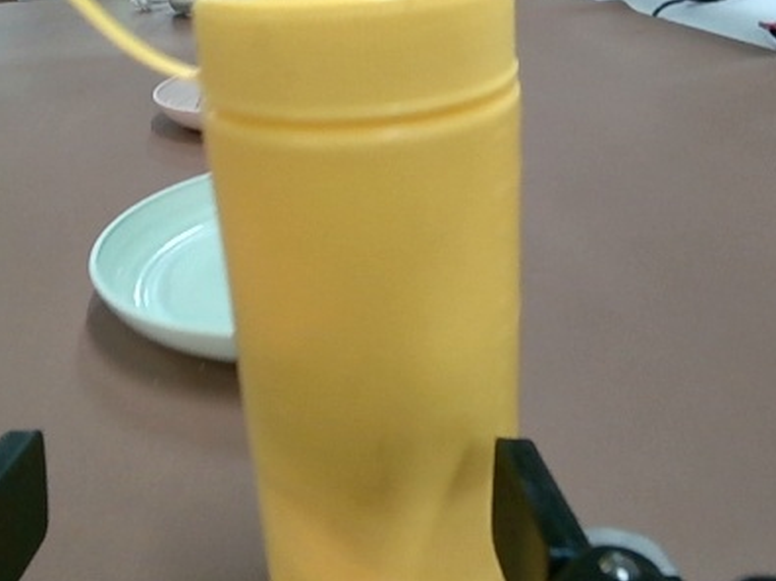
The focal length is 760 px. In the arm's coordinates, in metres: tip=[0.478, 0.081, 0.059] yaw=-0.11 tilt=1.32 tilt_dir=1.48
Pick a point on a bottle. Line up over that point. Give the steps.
Bottle: at (362, 271)
Where the gripper would land: (276, 454)
Offset right in the image ≈ 0.021 m
Offset up in the image ≈ -0.021 m, after correcting for the viewing angle (in raw pixels, the point is above the landing spot)
Image right, in the arm's axes = (cos(yaw), sin(yaw)) = (cos(-0.11), sin(-0.11)) = (0.994, -0.110)
Image up, in the arm's axes = (-sin(yaw), cos(yaw)) = (0.110, 0.994)
Move = offset right * image right + offset up * image up = 0.021 * (0.994, -0.110) + (-0.021) * (0.110, 0.994) = (0.019, -0.023) m
Target = tip + move = (0.478, 0.081) + (0.019, -0.023) = (0.497, 0.058) m
Distance to move = sqrt(0.019^2 + (-0.023)^2) = 0.030 m
Lined up to begin with (within 0.02 m)? 0.030 >= 0.02, so no
